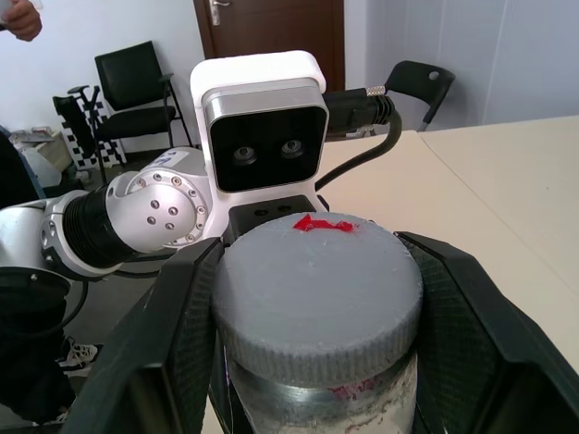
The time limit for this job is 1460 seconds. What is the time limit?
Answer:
1460 seconds
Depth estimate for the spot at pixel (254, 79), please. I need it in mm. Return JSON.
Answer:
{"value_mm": 127}
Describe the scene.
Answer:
A gripper with dark jaws holds a container with a ridged grey lid that has a red mark on top. Behind it is a white robot arm with a camera-like unit and black cables, beside a pale tabletop. Black chairs, a brown door and part of a person are visible in the background.
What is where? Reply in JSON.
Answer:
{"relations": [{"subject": "grey lid", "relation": "on", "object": "container"}, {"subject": "red mark", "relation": "on", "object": "grey lid"}, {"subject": "container", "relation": "between", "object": "dark gripper jaws"}]}
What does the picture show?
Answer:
A robot gripper holds a grey-lidded container in front of a white robot arm in a room with a pale table and black chairs.
